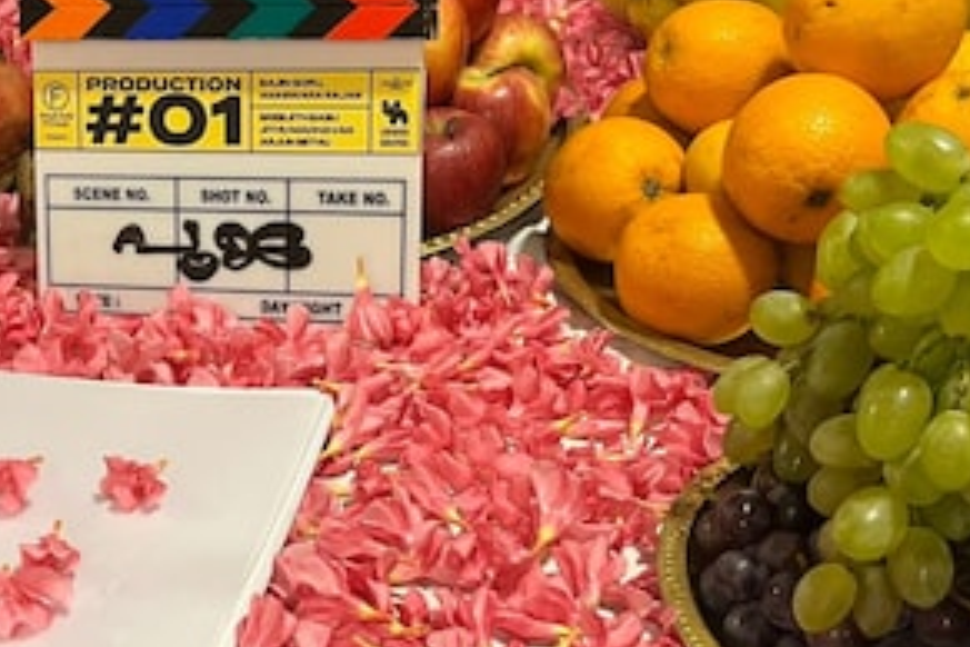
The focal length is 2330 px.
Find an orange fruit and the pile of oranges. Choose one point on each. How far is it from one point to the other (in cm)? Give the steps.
Orange fruit: pixel (878, 15), depth: about 98.7 cm
Pile of oranges: pixel (798, 131), depth: about 96.5 cm
Offset in the image plane: about 6.5 cm
Depth offset = 98.7 - 96.5 = 2.2 cm
Distance = sqrt(offset in the image plane^2 + depth offset^2) = sqrt(6.5^2 + 2.2^2) = 6.9 cm
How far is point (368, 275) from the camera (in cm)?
104.7
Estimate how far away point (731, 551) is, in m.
0.842
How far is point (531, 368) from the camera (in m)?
1.001
